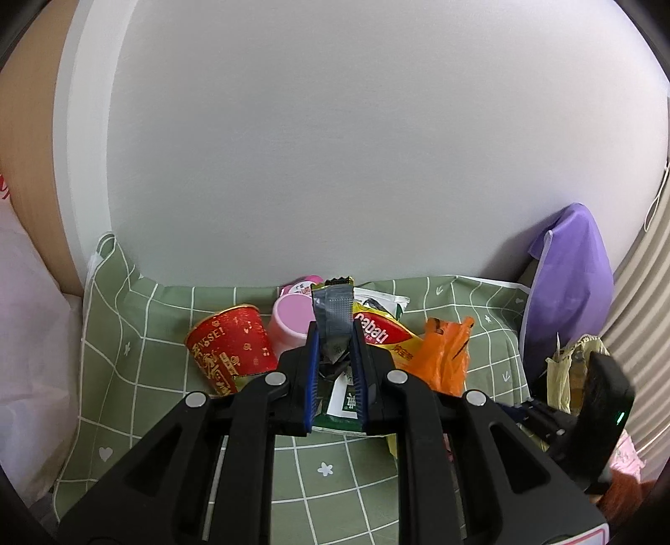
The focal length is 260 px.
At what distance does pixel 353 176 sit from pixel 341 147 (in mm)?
30

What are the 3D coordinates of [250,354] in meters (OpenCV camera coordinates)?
(-0.063, 0.065, 0.189)

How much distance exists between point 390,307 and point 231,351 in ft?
0.592

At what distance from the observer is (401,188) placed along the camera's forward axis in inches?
9.31

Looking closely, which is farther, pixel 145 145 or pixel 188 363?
pixel 188 363

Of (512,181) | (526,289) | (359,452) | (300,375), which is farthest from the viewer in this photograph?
(526,289)

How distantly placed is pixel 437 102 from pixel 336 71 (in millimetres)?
95

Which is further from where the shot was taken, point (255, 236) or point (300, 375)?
point (255, 236)

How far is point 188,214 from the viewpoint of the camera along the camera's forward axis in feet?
0.665

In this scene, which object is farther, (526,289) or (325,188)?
(526,289)

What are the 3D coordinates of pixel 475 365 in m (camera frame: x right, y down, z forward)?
(0.200, 0.132, 0.303)

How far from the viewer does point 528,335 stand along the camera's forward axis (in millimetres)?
354

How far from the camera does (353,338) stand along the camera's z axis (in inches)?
4.01

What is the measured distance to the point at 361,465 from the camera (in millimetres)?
195

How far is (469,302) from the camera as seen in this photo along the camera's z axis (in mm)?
347

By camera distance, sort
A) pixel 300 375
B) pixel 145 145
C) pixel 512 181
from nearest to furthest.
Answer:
pixel 300 375, pixel 145 145, pixel 512 181

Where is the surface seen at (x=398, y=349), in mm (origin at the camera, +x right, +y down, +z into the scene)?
(62, 71, 225)

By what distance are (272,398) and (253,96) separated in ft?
0.629

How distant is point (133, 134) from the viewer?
5.54 inches

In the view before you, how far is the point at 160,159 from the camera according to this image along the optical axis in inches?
6.42

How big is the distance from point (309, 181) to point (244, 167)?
57 millimetres

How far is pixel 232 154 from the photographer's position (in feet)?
0.593

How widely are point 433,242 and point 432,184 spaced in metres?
0.080
